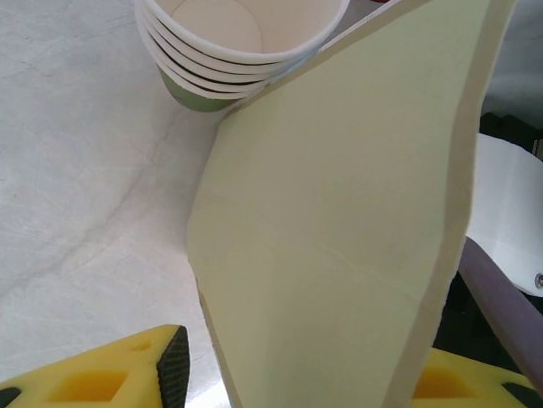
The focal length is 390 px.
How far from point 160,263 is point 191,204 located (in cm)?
5.1

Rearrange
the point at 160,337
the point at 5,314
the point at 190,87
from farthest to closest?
the point at 5,314
the point at 190,87
the point at 160,337

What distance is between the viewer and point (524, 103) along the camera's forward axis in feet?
0.650

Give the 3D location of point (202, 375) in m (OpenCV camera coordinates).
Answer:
(-0.056, 0.137, 0.313)

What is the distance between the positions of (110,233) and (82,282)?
41mm

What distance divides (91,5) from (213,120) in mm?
123

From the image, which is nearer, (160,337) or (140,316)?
(160,337)

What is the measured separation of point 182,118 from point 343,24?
6.37 inches

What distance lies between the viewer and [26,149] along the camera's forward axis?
0.273m

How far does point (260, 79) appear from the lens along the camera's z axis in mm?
169

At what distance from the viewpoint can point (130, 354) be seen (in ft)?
0.240

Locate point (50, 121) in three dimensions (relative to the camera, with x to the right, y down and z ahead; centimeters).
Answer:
(-16.1, -6.0, 27.6)

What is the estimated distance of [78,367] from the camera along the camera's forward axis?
68mm

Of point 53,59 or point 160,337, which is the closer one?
point 160,337

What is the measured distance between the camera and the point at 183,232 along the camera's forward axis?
0.305 m

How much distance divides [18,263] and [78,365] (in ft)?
0.833

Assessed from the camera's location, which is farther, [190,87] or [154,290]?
[154,290]

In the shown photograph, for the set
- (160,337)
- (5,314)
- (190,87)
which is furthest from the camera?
(5,314)

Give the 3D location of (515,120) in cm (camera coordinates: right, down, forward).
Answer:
(12.5, -4.3, 20.3)

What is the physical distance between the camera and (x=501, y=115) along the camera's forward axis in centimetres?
21.3

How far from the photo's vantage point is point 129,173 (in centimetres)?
29.2

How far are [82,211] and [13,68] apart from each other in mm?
113

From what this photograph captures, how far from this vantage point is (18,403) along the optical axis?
0.057 meters
